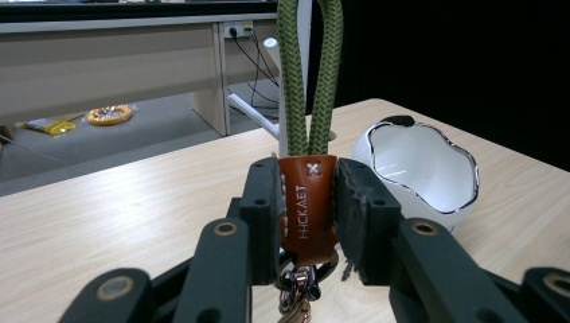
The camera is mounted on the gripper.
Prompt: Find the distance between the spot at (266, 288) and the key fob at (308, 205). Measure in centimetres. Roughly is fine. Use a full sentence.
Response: In the real scene, the spot at (266, 288) and the key fob at (308, 205) are separated by 21 centimetres, point to point.

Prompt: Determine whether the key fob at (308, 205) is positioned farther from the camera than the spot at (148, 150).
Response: Nope.

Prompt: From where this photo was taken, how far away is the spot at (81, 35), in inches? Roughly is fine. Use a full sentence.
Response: The estimated depth of the spot at (81, 35) from the camera is 49 inches.

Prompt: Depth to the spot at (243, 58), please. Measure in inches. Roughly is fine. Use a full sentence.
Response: From the viewpoint of this photo, the spot at (243, 58) is 66 inches away.

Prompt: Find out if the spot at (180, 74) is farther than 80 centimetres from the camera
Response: Yep.

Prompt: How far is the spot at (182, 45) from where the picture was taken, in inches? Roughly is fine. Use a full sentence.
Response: The camera is separated from the spot at (182, 45) by 58 inches.

